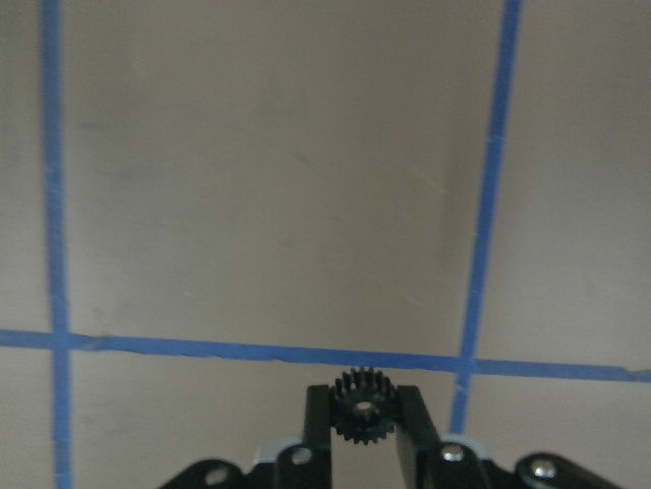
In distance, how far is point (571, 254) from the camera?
285mm

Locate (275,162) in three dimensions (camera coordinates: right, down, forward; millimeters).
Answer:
(-31, -43, 259)

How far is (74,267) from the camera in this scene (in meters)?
0.260

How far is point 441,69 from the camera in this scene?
258mm

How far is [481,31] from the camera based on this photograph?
10.10 inches

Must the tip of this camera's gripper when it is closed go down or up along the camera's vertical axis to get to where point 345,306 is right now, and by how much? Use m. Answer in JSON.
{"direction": "up", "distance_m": 0.022}

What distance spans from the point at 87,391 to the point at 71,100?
0.164 meters

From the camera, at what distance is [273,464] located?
118mm

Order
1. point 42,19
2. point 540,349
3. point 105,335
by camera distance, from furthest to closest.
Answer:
point 540,349
point 105,335
point 42,19

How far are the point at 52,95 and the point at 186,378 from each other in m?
0.171

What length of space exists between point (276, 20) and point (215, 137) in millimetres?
69

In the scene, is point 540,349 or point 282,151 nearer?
point 282,151

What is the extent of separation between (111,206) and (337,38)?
15.2 centimetres

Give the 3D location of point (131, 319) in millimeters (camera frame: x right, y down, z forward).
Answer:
(-114, 44, 268)

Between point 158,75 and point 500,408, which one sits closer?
point 158,75

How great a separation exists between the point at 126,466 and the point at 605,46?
14.66 inches

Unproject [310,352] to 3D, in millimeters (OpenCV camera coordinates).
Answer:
(-12, 67, 281)

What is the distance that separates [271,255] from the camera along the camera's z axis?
268mm

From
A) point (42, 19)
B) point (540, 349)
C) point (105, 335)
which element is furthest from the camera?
point (540, 349)

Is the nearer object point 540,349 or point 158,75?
point 158,75

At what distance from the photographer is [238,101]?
252 millimetres

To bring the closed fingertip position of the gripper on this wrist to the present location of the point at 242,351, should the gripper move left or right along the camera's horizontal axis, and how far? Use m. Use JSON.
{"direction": "left", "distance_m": 0.063}

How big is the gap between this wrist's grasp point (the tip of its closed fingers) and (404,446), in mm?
24

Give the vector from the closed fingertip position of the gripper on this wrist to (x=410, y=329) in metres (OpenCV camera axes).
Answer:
(0.037, -0.007, 0.125)

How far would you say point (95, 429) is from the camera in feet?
0.911

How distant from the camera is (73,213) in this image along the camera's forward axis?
255mm

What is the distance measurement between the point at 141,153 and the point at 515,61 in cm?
21.1
